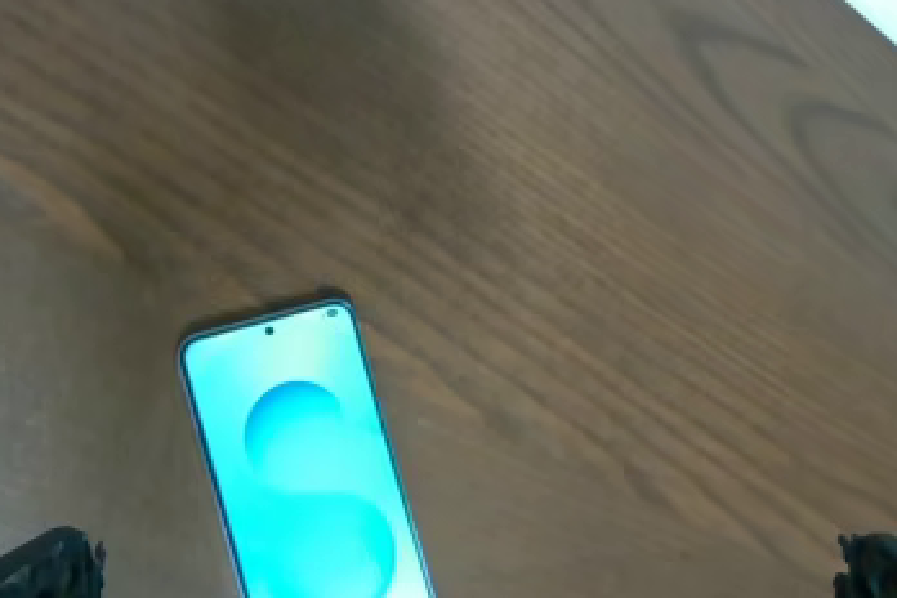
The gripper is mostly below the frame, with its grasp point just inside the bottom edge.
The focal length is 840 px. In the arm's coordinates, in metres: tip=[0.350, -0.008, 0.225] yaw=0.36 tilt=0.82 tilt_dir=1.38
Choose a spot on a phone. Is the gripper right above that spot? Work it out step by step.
Phone: pixel (279, 377)
Where the gripper would land: (136, 500)
Offset right in the image: about 0.046 m
Offset up in the image: about 0.046 m
Image right, in the arm's axes = (cos(yaw), sin(yaw)) = (cos(0.36), sin(0.36)) = (0.936, 0.352)
Image up, in the arm's axes = (-sin(yaw), cos(yaw)) = (-0.352, 0.936)
Move = offset right * image right + offset up * image up = 0.046 * (0.936, 0.352) + 0.046 * (-0.352, 0.936) = (0.027, 0.059) m
Target = tip + move = (0.350, -0.008) + (0.027, 0.059) = (0.377, 0.051) m
Distance to move = sqrt(0.027^2 + 0.059^2) = 0.065 m
Lined up (within 0.02 m)? 0.065 >= 0.02, so no
